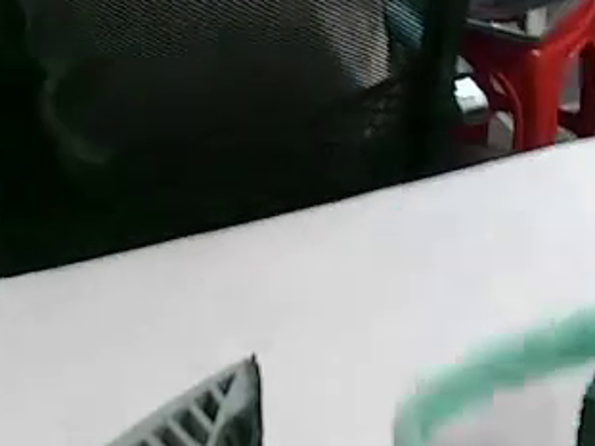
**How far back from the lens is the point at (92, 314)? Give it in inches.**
Roughly 18.4 inches.

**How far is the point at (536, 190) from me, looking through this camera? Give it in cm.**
That's 51.2 centimetres.

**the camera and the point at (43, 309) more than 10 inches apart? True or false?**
True

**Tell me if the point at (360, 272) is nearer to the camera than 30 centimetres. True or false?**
False

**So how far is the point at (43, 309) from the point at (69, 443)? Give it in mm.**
Close to 95 millimetres.

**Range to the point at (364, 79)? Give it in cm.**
Roughly 75.1 centimetres from the viewpoint.

